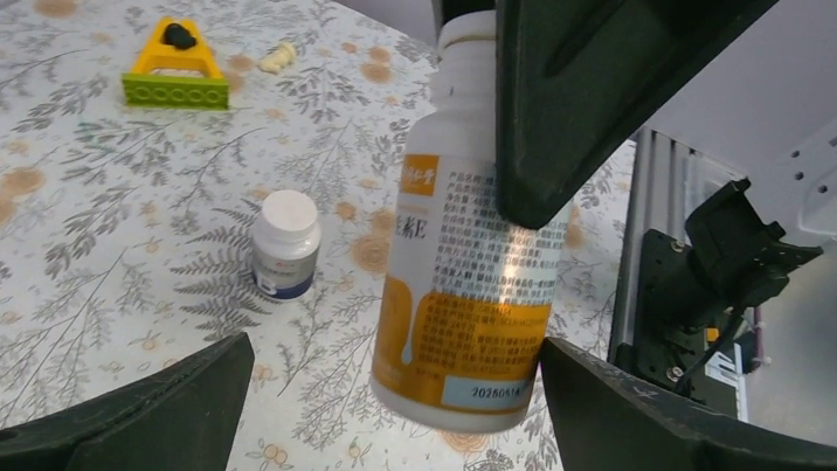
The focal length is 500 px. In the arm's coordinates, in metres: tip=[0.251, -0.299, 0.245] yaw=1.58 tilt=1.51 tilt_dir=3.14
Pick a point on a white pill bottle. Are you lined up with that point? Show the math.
White pill bottle: pixel (472, 265)
Going straight down, the gripper lands at: (393, 349)
Error right in the image ≈ 0.013 m
Error up in the image ≈ 0.006 m
Image right, in the arm's axes = (cos(yaw), sin(yaw)) = (cos(1.58), sin(1.58)) = (-0.009, 1.000)
Image up, in the arm's axes = (-sin(yaw), cos(yaw)) = (-1.000, -0.009)
Move = error right · image right + error up · image up = 0.013 · (-0.009, 1.000) + 0.006 · (-1.000, -0.009) = (-0.006, 0.013) m
New position = tip + move = (0.251, -0.299) + (-0.006, 0.013) = (0.245, -0.286) m
Distance to move = √((-0.006)² + 0.013²) = 0.014 m
Lined up (within 0.02 m)? 0.014 < 0.02, so yes
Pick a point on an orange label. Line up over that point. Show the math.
Orange label: pixel (421, 164)
Going straight down, the gripper lands at: (393, 349)
Error right in the image ≈ -0.004 m
Error up in the image ≈ 0.028 m
Image right, in the arm's axes = (cos(yaw), sin(yaw)) = (cos(1.58), sin(1.58)) = (-0.009, 1.000)
Image up, in the arm's axes = (-sin(yaw), cos(yaw)) = (-1.000, -0.009)
Move = error right · image right + error up · image up = -0.004 · (-0.009, 1.000) + 0.028 · (-1.000, -0.009) = (-0.028, -0.004) m
New position = tip + move = (0.251, -0.299) + (-0.028, -0.004) = (0.223, -0.303) m
Distance to move = √((-0.028)² + (-0.004)²) = 0.028 m
Lined up before moving (within 0.02 m)? 0.028 ≥ 0.02, so no
